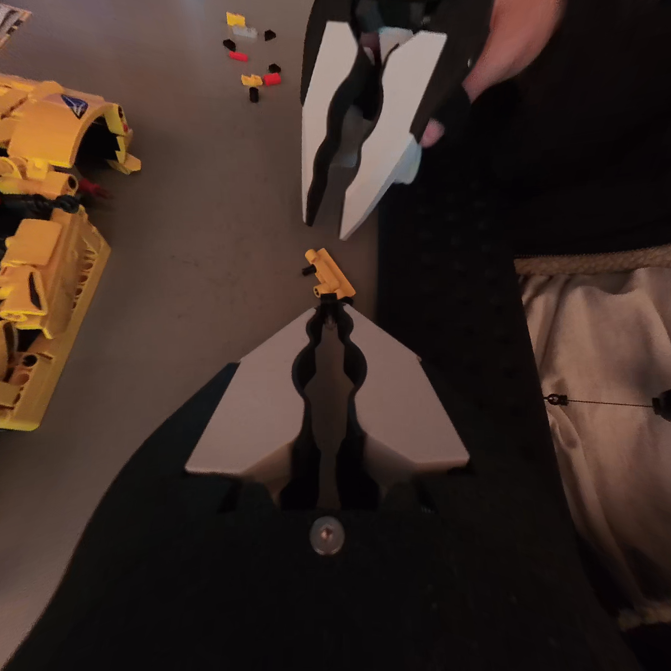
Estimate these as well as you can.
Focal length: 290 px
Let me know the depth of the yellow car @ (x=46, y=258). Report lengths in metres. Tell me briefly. Estimated at 0.120 meters.
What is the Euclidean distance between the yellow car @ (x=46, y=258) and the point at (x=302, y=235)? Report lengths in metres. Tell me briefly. Looks like 0.133 meters.
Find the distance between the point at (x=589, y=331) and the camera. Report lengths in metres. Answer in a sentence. I'd say 0.203 meters.
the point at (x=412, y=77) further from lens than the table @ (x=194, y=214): No
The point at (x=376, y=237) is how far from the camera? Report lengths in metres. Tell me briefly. Roughly 0.214 meters from the viewpoint.
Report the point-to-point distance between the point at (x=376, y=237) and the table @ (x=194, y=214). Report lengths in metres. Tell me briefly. ~0.126 meters
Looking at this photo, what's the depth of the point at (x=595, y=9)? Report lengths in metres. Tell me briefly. Around 0.191 meters.
